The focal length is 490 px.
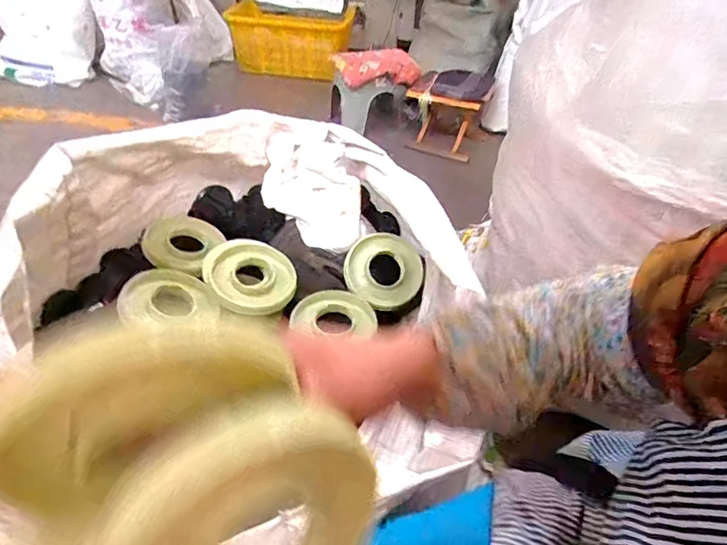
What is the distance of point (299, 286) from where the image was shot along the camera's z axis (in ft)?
2.693

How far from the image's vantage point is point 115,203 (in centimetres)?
71.0

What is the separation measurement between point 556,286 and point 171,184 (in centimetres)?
74.7

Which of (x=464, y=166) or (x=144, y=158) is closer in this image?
(x=144, y=158)

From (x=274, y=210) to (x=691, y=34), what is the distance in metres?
0.640

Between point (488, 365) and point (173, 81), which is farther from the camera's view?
point (173, 81)

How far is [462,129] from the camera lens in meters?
2.225

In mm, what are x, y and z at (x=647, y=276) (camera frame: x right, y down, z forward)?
(173, 3, 289)

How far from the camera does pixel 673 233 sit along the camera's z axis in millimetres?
574

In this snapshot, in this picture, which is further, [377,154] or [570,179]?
[377,154]

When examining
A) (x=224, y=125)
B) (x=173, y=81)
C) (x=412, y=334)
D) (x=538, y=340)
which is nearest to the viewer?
(x=412, y=334)

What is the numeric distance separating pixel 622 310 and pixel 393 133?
240.0 cm

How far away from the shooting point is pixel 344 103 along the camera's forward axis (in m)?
2.498

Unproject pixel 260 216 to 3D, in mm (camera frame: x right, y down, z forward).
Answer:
(-185, -102, 890)

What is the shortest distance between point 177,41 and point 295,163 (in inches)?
64.99

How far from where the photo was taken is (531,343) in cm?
34.6

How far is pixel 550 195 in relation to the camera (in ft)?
2.327

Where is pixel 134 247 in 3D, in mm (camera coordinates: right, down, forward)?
(-380, -42, 828)

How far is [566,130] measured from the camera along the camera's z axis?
0.630 metres

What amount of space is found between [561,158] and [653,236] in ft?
0.528

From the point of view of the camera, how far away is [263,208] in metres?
0.880

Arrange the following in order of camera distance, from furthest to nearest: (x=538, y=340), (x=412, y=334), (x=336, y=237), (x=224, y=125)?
(x=336, y=237)
(x=224, y=125)
(x=538, y=340)
(x=412, y=334)

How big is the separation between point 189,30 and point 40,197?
1865mm
